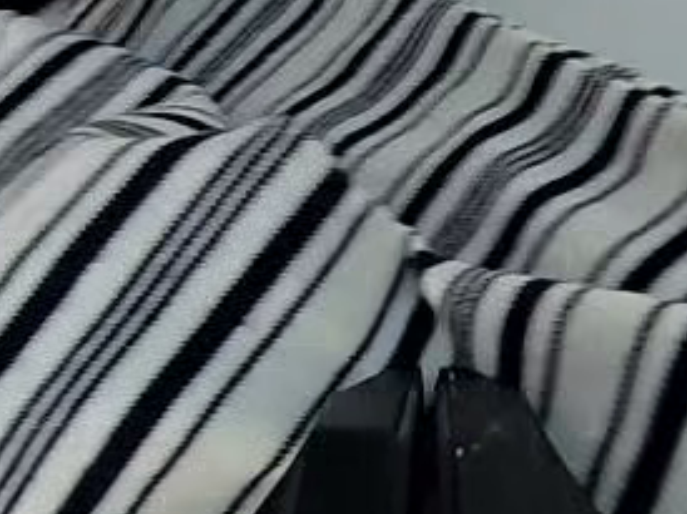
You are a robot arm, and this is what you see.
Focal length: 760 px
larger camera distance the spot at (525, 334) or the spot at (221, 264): spot at (221, 264)
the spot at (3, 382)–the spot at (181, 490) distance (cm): 3.5
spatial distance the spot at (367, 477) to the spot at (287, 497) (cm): 0.7
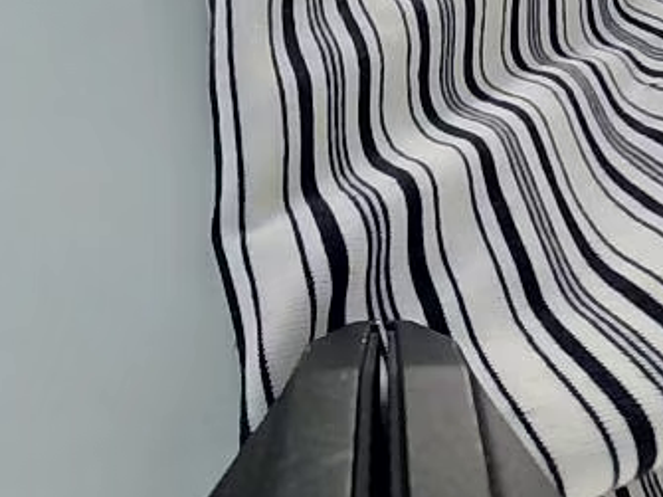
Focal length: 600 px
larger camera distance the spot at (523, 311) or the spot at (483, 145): spot at (483, 145)
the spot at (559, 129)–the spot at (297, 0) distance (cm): 6.9
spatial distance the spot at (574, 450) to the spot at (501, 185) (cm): 5.8
